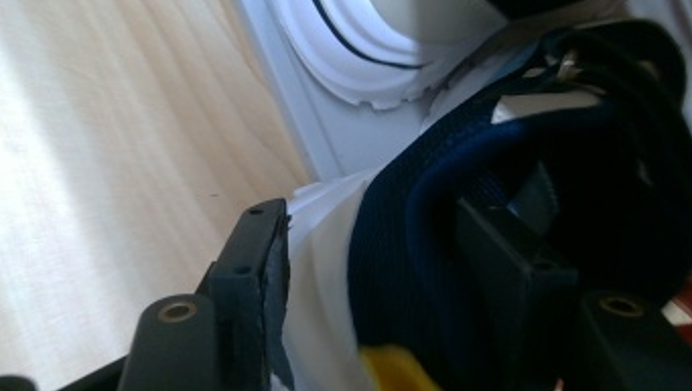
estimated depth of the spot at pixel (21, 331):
14.8 centimeters.
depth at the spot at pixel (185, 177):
17.1 centimeters.
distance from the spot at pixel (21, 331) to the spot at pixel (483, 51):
19.5 centimeters.
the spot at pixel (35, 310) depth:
15.0 centimeters.
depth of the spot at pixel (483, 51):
17.0 centimeters.
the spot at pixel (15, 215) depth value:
15.0 centimeters.
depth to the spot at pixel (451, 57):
16.8 centimeters.
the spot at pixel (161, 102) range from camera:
17.0 centimeters.
